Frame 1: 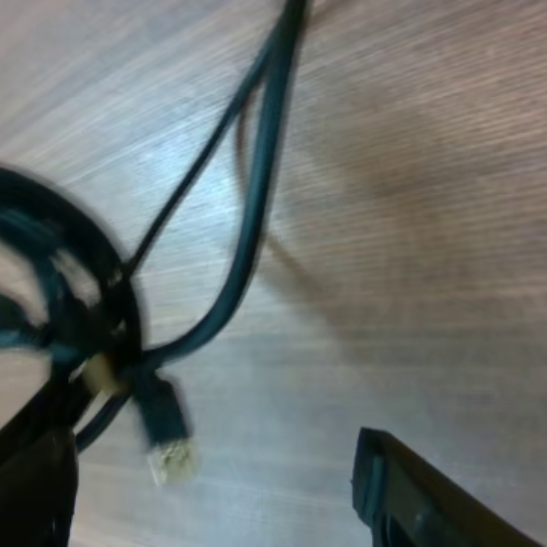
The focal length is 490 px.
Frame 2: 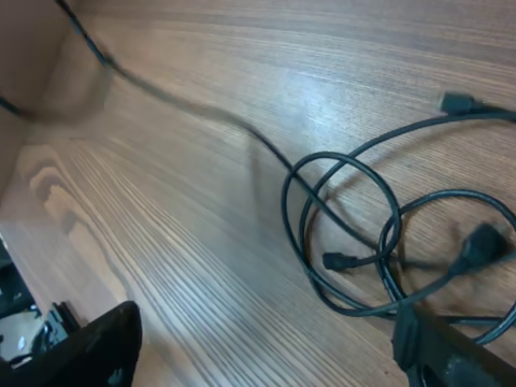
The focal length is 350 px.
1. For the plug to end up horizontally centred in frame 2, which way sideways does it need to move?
left
